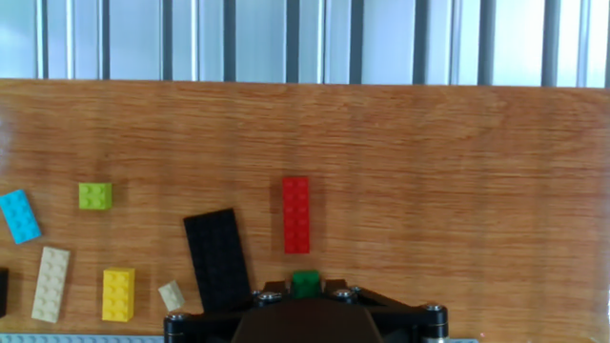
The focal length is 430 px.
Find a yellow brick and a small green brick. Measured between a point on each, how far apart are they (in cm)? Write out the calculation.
Yellow brick: pixel (119, 276), depth ~ 26.8 cm
Small green brick: pixel (93, 191), depth ~ 26.5 cm
Difference in the image plane ~ 5.5 cm
Depth difference = 26.8 - 26.5 = 0.3 cm
Total distance = sqrt(difference in the image plane**2 + depth difference**2) = sqrt(5.5**2 + 0.3**2) = 5.5 cm
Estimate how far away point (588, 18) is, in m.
0.266
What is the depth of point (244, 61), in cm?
27.2
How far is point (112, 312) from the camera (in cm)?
27.1
